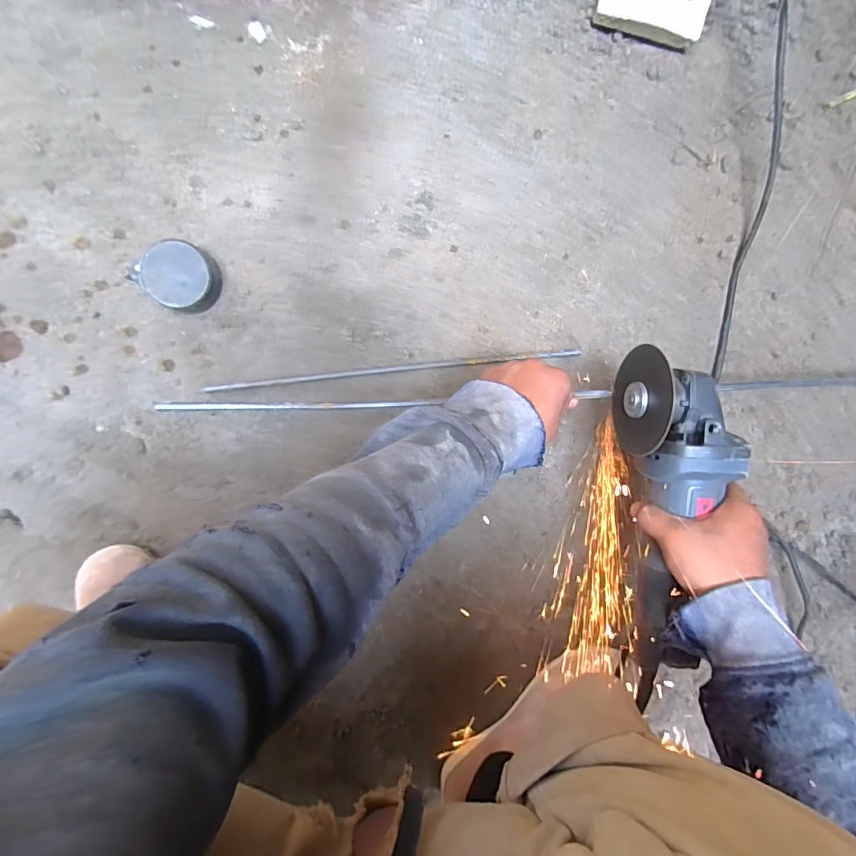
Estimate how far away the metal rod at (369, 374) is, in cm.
46.9
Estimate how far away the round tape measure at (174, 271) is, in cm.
43.1
